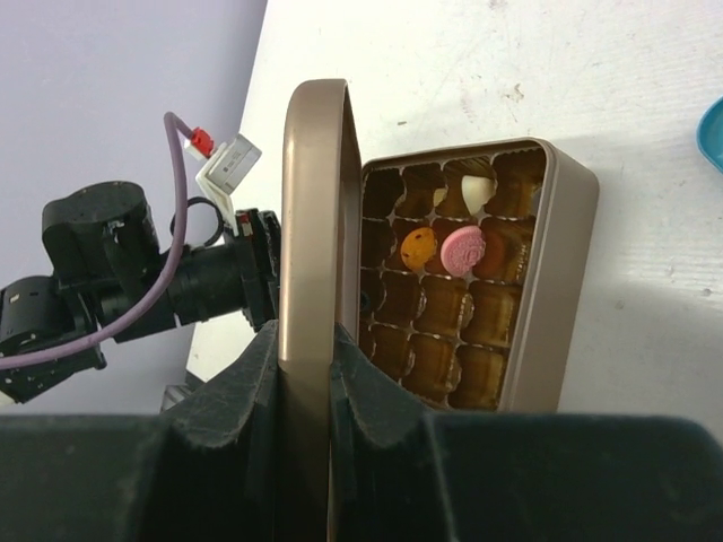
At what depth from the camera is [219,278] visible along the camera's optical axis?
363 mm

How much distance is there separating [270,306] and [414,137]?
22.0 cm

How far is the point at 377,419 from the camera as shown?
76mm

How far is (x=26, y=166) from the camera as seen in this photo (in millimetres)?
644

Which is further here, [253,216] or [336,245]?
[253,216]

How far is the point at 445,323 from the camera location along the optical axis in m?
0.365

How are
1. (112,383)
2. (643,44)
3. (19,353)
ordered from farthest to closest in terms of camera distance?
(112,383) → (643,44) → (19,353)

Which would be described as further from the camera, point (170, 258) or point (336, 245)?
point (170, 258)

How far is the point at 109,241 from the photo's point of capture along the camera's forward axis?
0.302m

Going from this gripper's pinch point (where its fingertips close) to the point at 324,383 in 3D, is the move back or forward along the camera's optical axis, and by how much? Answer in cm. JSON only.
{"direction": "back", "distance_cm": 4.7}

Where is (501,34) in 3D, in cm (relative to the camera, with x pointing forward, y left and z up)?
(42.2, -11.6, 19.9)

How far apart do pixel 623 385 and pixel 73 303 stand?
35.6 centimetres

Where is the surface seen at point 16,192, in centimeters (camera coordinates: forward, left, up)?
(63.8, 48.4, 11.0)

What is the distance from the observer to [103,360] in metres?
0.346

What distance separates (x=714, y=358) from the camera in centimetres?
27.0

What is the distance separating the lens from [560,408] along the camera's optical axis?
1.055ft

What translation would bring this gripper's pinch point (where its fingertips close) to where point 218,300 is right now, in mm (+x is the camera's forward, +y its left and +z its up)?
(219, 92, -5)

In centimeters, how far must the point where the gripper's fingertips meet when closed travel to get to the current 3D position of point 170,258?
22.6

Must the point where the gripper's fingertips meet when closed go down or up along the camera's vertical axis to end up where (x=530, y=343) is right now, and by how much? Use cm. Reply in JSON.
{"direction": "down", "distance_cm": 2.5}

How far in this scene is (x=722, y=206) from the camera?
0.922 ft

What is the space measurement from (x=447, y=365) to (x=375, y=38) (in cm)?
38.7

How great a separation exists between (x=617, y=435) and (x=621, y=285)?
30.9 centimetres

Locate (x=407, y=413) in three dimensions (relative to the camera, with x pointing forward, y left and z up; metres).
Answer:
(0.079, -0.007, -0.023)

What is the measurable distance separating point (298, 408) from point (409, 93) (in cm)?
44.7

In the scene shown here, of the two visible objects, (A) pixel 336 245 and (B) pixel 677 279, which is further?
(B) pixel 677 279

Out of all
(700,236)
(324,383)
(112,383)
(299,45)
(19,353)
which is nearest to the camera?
(324,383)
